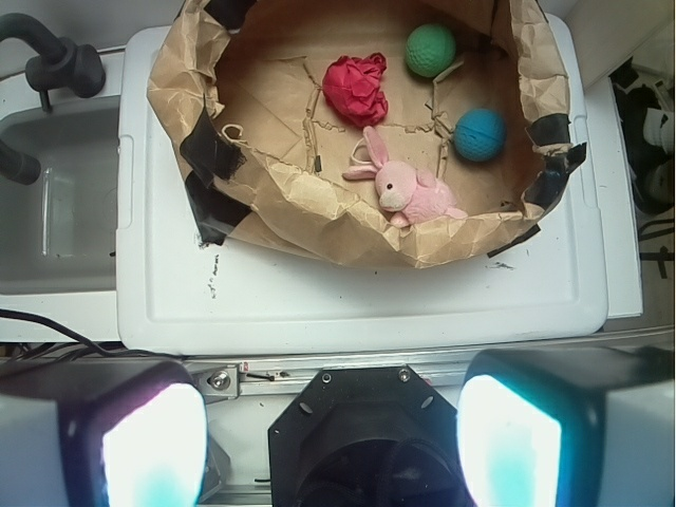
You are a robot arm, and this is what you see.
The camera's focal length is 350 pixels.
From the look of it, the crumpled brown paper bin at (317,216) is 19 cm from the camera.
The crumpled red paper wad at (356,88) is at a depth of 28 cm.
The vector from the white plastic lid at (349,301) to the crumpled brown paper bin at (317,216) has a length of 13 cm.
